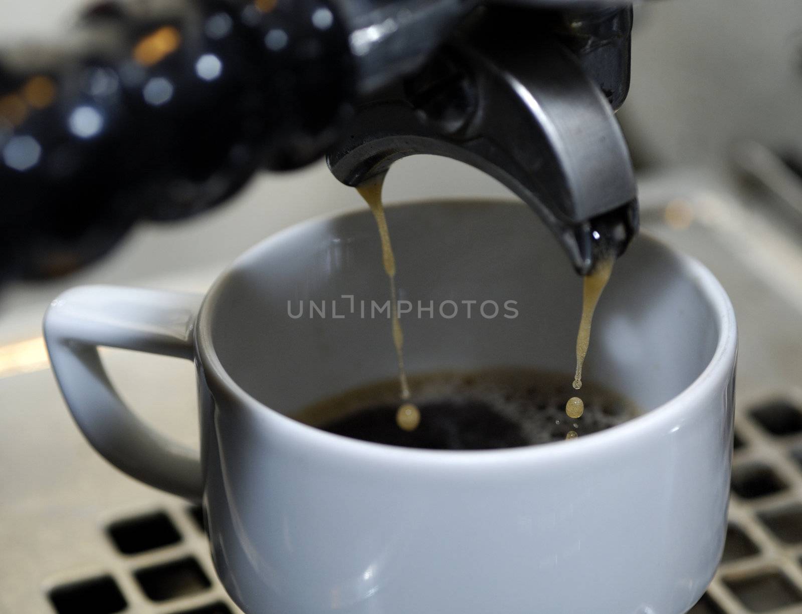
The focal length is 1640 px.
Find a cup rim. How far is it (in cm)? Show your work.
Pixel: (499, 454)
Endpoints: (203, 366), (728, 374)
Size in pixels = √((728 − 203)² + (374 − 366)²) = 525 px
Real size ≈ 7.5 cm
Depth = focal length × real size ÷ size in pixels = 1640 × 7.5 ÷ 525 = 23.4 cm
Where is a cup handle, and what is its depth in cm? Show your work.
Pixel: (95, 388)
Endpoints: (97, 285), (156, 487)
Size in pixels = √((156 − 97)² + (487 − 285)²) = 210 px
Real size ≈ 3.5 cm
Depth = focal length × real size ÷ size in pixels = 1640 × 3.5 ÷ 210 = 27.3 cm
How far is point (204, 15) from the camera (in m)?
0.209
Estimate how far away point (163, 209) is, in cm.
21.1
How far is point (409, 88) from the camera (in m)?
0.234
